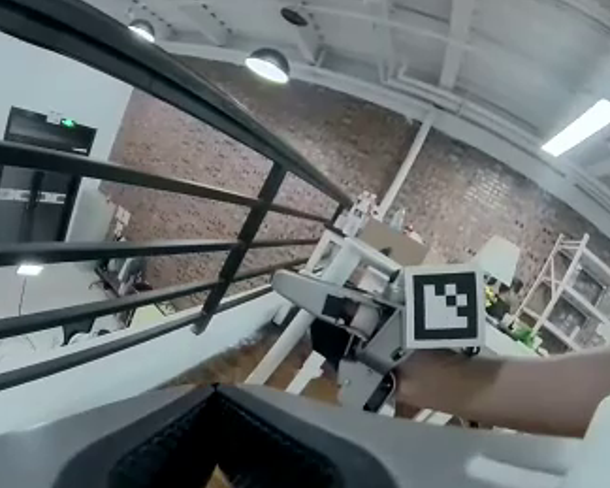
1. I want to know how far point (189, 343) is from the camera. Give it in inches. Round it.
The range from the camera to point (189, 343) is 47 inches.
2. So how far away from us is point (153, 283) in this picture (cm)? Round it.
The distance from the camera to point (153, 283) is 506 centimetres.
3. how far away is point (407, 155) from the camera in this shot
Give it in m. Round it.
From the lens, point (407, 155) is about 3.78 metres away.
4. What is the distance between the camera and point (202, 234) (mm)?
The depth of point (202, 234) is 4783 millimetres.
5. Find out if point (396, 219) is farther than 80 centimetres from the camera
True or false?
True
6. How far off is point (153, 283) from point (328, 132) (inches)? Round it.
Measured point to point, point (328, 132) and point (153, 283) are 166 inches apart.
